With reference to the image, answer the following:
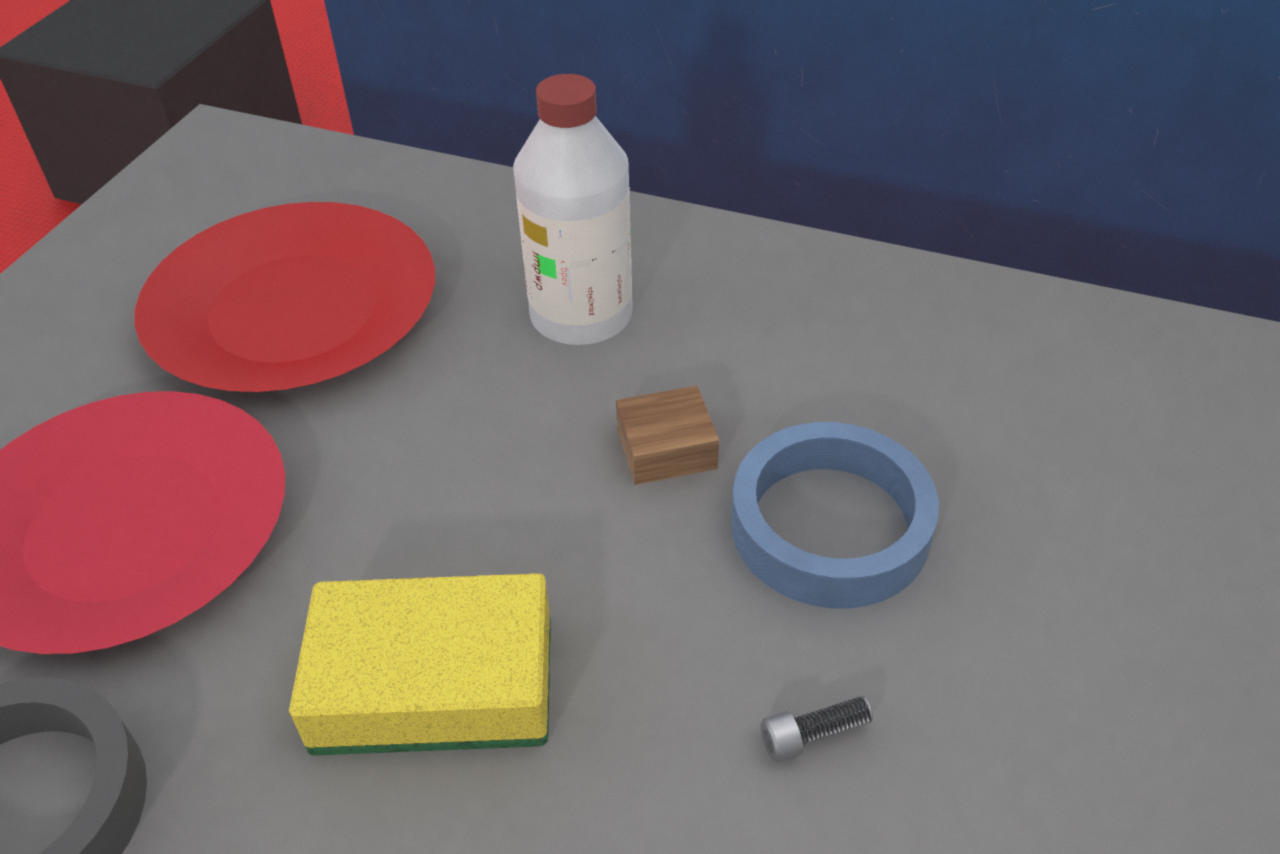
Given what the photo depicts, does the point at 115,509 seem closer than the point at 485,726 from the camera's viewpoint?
No

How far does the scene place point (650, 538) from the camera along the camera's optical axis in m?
0.57

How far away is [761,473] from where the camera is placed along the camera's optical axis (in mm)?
572

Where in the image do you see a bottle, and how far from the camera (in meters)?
[574,217], 0.606 meters

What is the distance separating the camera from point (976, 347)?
664 mm

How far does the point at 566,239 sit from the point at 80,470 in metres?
0.28

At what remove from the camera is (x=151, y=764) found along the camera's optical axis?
0.49 metres

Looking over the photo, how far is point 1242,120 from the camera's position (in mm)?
793

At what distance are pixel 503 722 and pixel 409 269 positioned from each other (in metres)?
0.32

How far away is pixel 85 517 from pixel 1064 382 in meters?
0.52

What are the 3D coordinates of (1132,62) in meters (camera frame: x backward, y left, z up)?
(-0.792, -0.335, 0.248)

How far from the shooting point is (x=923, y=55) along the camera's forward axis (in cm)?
84.1

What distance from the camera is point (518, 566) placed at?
22.11 inches

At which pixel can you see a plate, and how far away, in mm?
(284, 296), 699 mm

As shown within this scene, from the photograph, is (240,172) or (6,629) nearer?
(6,629)

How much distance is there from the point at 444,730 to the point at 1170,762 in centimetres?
30.3

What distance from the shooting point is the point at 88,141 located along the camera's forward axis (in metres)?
1.72

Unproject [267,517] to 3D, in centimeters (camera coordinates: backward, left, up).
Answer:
(-56.6, 18.1, -4.4)
